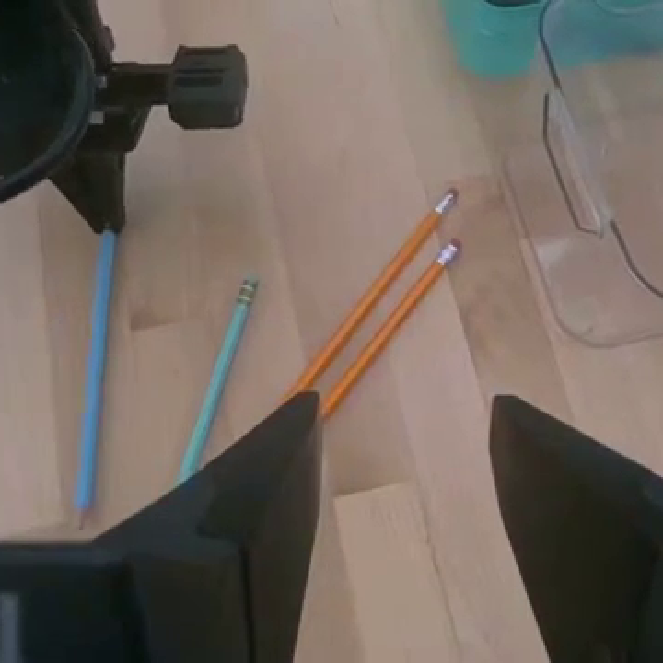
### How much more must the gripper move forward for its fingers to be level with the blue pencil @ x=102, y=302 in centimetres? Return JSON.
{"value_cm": 23.0}

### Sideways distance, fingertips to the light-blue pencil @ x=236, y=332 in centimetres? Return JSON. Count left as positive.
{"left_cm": 7.8}

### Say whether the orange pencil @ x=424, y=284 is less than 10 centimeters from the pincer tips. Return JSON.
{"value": false}

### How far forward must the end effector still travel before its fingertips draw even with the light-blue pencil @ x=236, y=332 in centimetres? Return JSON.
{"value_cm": 22.0}

